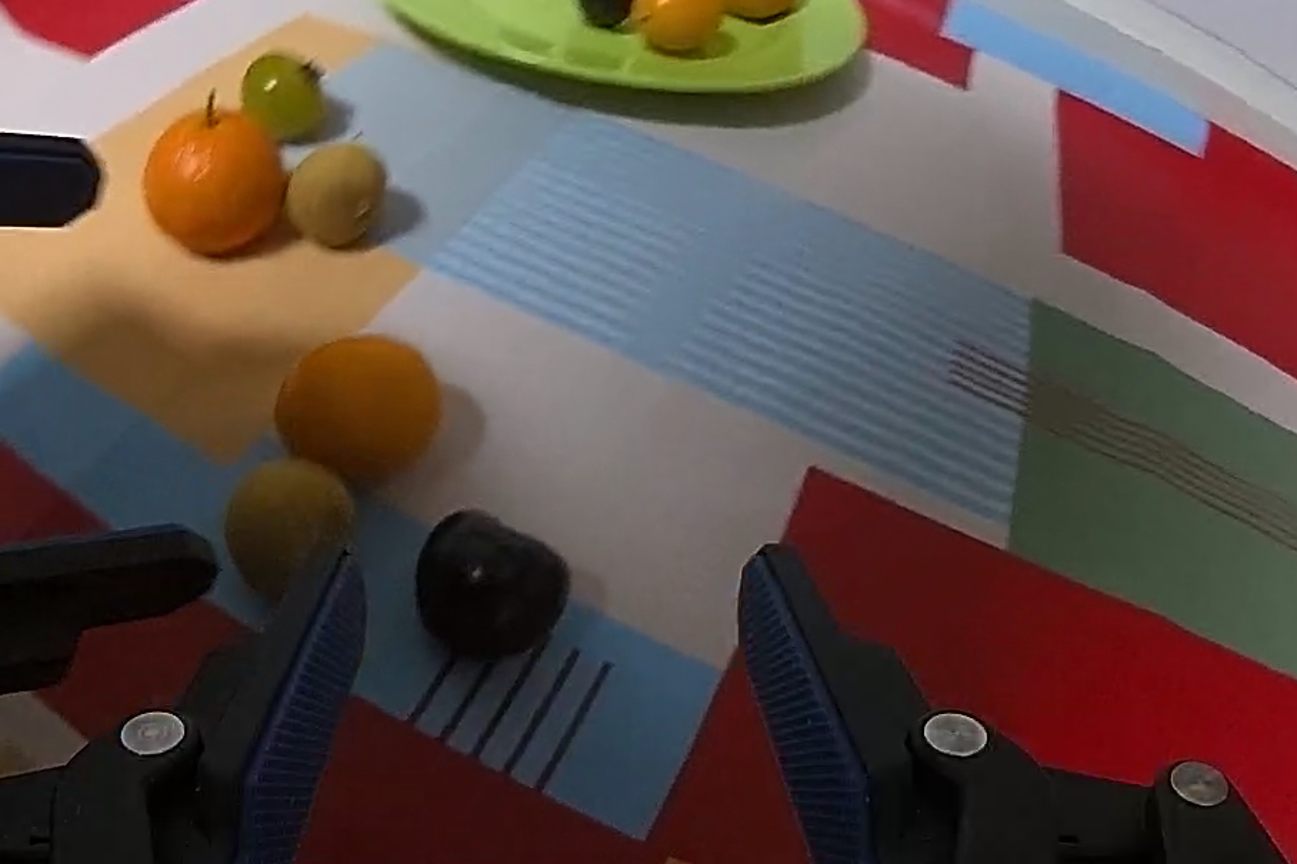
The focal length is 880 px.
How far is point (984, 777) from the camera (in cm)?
6.7
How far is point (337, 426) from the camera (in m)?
0.17
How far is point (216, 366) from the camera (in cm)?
20.0
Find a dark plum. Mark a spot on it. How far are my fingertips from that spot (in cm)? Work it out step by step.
Where the fingertips would meet: at (559, 569), depth ~ 12.9 cm
Dark plum: at (492, 580), depth ~ 14.7 cm
Forward = object depth - fingertip depth = 14.7 - 12.9 = 1.8 cm
Right of the fingertips ~ -1.1 cm
Down from the fingertips ~ 0.7 cm
Straight-line distance = sqrt(forward**2 + right**2 + down**2) = sqrt(1.8**2 + (-1.1)**2 + 0.7**2) = 2.2 cm
